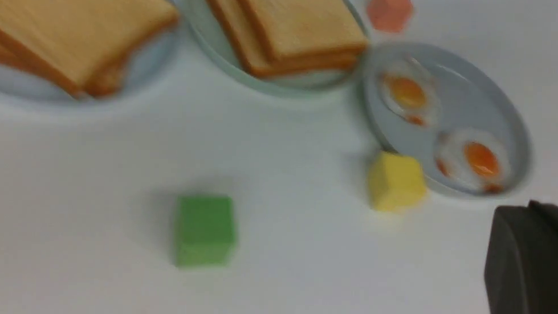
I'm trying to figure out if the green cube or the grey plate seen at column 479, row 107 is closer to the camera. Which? the green cube
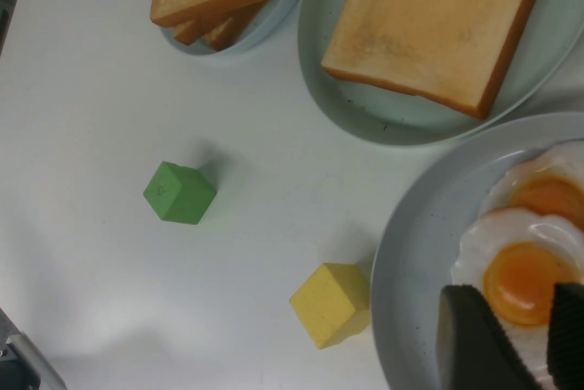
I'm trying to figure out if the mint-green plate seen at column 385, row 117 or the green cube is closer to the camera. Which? the mint-green plate
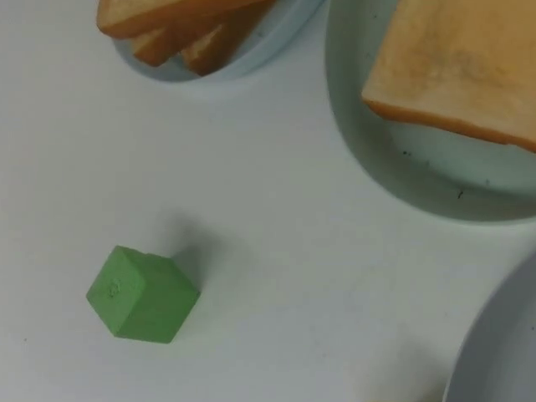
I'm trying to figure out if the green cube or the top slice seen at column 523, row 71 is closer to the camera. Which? the top slice
